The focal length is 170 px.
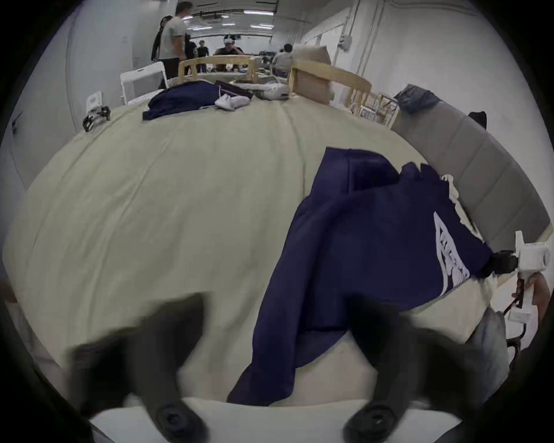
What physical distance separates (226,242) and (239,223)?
26 mm

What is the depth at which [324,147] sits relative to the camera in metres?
0.34

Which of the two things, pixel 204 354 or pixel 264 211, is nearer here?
pixel 204 354

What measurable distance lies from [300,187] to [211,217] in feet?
0.43

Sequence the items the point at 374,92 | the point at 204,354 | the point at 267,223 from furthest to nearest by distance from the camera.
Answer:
1. the point at 374,92
2. the point at 267,223
3. the point at 204,354

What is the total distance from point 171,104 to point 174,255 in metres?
0.52

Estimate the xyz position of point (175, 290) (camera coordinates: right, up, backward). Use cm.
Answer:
(-9.0, -6.2, -12.2)

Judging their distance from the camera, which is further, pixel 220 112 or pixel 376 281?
pixel 220 112

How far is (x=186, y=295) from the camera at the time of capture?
0.401 feet

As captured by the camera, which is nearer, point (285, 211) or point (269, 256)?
point (269, 256)

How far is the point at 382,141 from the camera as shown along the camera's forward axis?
534mm

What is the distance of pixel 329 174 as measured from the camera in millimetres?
223

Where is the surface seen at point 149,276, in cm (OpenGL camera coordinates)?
(-12.1, -5.2, -12.3)

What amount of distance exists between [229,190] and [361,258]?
17.3 cm

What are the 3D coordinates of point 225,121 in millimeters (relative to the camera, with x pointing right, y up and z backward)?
(-129, 251, -356)

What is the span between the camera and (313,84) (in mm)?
771

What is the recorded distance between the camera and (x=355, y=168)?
0.24 meters

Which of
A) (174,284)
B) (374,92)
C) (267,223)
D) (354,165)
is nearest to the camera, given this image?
(174,284)

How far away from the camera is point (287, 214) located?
0.20 meters

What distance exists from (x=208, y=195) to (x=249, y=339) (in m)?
0.17

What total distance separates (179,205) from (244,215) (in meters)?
0.08

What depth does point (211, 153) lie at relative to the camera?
0.835 feet

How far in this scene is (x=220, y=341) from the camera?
0.346ft
